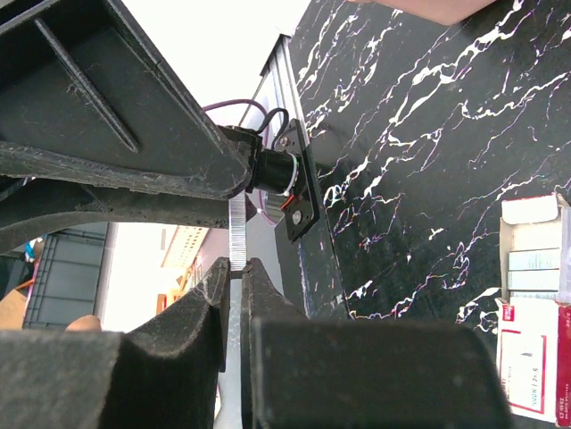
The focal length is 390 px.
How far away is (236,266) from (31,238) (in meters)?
0.10

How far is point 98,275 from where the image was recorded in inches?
82.51

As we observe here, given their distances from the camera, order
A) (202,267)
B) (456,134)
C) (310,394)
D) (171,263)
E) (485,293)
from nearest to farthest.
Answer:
(310,394) → (485,293) → (456,134) → (202,267) → (171,263)

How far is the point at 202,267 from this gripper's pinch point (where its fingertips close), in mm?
871

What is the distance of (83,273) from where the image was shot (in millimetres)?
2133

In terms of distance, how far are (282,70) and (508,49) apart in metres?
0.47

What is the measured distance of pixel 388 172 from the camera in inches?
16.00

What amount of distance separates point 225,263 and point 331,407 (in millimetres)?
107

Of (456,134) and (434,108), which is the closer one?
(456,134)

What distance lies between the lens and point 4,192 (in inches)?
6.15

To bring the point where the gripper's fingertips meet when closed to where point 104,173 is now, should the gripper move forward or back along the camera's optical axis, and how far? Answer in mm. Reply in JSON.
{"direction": "back", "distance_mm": 35}

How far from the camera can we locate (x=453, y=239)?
32.2 cm

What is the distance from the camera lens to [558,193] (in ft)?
0.81

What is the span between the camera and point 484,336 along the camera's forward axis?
0.926 ft

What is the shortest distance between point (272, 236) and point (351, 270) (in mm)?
213

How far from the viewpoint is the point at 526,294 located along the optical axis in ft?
0.83

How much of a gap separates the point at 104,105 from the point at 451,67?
1.088 ft

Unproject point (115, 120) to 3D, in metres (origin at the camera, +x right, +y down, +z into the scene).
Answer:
(-0.053, -0.030, 0.118)

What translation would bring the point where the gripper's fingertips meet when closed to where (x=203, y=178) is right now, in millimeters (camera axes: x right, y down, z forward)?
(-6, -30, -30)

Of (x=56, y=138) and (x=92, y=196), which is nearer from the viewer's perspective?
(x=56, y=138)

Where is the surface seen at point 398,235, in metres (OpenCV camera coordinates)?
(0.106, 0.020, 0.377)

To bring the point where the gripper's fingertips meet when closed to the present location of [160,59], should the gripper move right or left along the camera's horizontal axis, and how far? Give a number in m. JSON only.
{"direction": "left", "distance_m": 0.022}

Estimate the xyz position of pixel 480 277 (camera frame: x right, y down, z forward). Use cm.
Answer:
(14.3, 4.6, 29.5)

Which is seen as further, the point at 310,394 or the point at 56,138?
the point at 56,138

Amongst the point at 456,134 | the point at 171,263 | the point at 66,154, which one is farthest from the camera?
the point at 171,263

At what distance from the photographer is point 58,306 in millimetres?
2038

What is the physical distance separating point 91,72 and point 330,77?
18.47 inches
